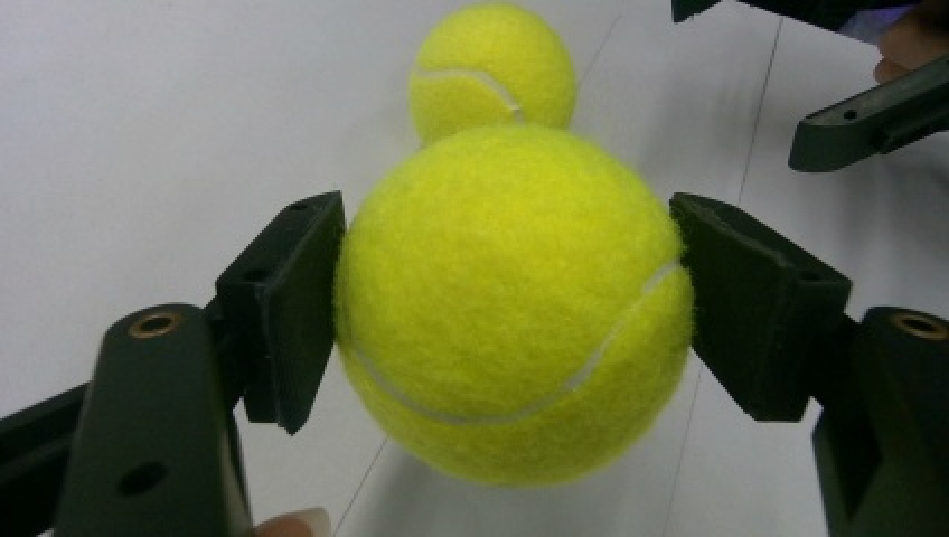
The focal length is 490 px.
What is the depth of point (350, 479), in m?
0.151
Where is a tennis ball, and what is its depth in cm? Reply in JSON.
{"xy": [515, 289], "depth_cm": 7.8}
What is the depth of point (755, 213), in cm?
22.8
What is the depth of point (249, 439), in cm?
15.3
